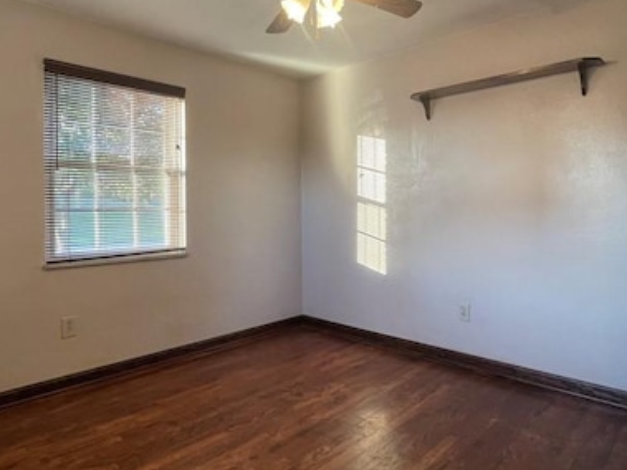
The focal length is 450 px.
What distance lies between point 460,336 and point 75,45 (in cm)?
339

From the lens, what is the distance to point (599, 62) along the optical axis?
251 cm

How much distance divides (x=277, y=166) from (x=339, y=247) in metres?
0.99

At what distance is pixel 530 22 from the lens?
2831mm

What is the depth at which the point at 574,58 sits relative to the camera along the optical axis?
2641 millimetres

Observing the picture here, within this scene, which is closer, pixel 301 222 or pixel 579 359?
pixel 579 359

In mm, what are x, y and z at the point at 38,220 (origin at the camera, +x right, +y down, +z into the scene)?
(-1724, -101, 2882)

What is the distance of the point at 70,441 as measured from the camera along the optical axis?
2.41 metres

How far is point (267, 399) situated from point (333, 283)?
1634 mm

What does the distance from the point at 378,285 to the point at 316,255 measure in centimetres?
78

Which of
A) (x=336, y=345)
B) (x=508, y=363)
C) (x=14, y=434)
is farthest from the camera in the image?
(x=336, y=345)

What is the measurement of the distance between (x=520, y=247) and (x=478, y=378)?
949mm

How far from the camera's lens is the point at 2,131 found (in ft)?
8.88

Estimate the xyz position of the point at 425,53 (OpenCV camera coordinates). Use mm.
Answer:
(897, -1444, 3409)

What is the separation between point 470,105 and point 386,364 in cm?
203

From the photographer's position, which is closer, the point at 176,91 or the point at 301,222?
the point at 176,91

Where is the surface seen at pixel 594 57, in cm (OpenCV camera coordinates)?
(171, -108, 257)

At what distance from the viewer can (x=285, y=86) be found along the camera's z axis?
14.2 ft

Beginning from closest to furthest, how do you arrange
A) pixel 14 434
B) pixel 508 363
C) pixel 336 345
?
pixel 14 434 < pixel 508 363 < pixel 336 345

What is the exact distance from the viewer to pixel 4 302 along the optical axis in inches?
110

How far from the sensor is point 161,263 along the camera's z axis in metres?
3.52

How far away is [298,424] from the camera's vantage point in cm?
251

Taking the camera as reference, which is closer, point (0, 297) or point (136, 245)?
point (0, 297)
